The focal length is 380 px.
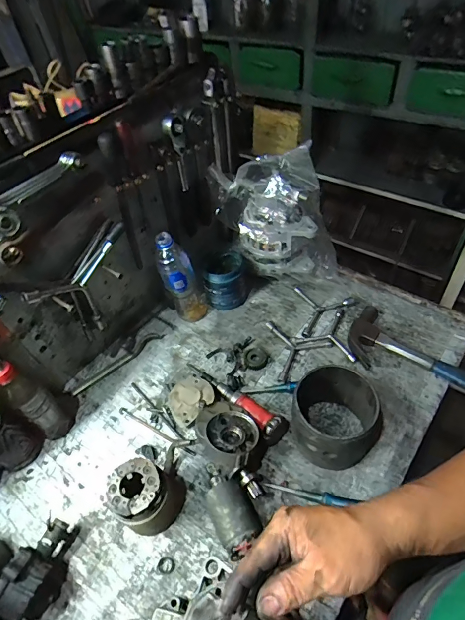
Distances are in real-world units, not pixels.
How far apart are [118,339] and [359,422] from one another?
50.1 centimetres

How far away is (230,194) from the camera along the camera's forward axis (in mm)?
806

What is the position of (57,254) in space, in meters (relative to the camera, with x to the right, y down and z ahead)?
(-0.274, -0.087, 0.600)

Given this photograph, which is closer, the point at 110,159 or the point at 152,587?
the point at 152,587

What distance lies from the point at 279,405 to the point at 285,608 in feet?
1.241

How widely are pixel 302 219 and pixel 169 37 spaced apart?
36.9 centimetres

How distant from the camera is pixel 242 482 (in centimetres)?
56.1

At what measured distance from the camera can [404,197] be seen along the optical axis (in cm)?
139.0

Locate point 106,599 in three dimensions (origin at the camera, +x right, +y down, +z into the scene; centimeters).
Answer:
(-17.0, 39.0, 51.6)

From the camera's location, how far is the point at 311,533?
328 millimetres

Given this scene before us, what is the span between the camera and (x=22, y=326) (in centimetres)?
61.4

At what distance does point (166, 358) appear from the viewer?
76.7cm

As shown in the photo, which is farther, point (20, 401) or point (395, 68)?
point (395, 68)

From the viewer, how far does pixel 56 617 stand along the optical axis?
0.509 metres

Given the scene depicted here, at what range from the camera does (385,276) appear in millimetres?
1667

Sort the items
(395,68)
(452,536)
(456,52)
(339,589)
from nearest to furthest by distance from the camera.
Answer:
(339,589), (452,536), (456,52), (395,68)

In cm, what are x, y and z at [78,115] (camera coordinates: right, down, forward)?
(-22.4, -28.2, 55.6)

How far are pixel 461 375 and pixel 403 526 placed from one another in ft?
1.343

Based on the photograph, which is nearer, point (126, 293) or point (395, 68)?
point (126, 293)

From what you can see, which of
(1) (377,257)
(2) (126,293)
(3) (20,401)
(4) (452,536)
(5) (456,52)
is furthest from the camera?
(1) (377,257)

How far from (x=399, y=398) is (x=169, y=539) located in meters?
0.433

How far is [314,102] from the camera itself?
1.316 meters

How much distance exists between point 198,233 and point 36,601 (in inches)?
26.28
